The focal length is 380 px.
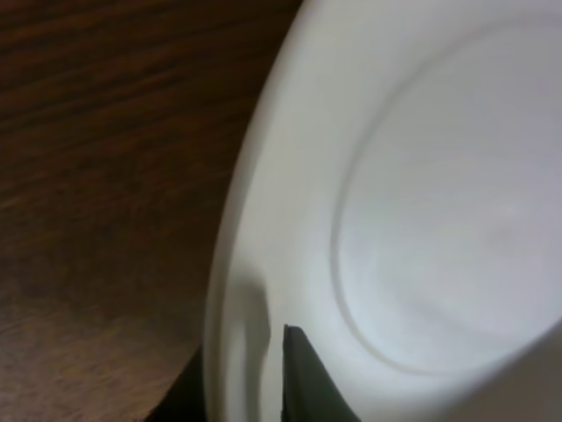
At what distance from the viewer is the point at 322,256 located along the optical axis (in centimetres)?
10.6

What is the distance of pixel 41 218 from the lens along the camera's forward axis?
8.3cm

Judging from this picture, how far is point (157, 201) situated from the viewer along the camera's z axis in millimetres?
91

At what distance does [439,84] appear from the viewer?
4.04 inches

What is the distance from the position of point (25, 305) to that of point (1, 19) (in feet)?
0.211

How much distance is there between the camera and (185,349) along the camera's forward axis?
0.347 feet

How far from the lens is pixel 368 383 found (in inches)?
4.96

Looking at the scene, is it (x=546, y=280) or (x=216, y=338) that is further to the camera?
(x=546, y=280)

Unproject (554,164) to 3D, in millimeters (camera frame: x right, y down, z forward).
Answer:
(83, -14, 123)

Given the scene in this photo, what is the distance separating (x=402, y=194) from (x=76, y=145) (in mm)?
85

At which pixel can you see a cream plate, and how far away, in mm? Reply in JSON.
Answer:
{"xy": [459, 235], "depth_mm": 120}

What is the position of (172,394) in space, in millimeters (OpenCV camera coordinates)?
(-18, 30, 61)

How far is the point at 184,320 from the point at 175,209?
32 mm

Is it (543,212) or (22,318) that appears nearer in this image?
(22,318)

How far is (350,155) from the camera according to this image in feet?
0.330

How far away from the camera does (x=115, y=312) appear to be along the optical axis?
0.314 ft

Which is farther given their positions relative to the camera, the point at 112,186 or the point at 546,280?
the point at 546,280

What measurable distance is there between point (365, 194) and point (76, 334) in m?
0.085
